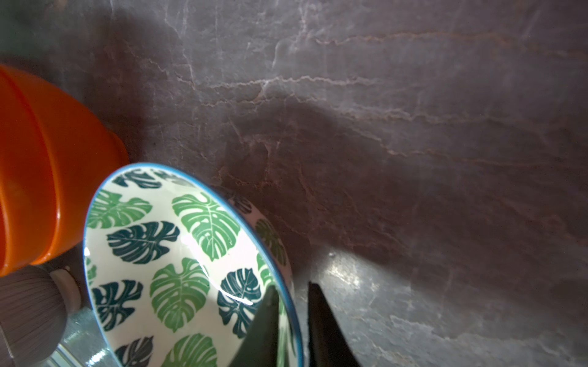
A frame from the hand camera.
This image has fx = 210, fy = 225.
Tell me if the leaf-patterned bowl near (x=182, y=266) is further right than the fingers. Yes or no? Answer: No.
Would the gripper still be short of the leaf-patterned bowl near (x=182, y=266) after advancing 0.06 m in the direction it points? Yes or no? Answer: No.
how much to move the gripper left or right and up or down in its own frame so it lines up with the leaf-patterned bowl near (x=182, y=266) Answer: 0.074 m to the left, 0.024 m down.
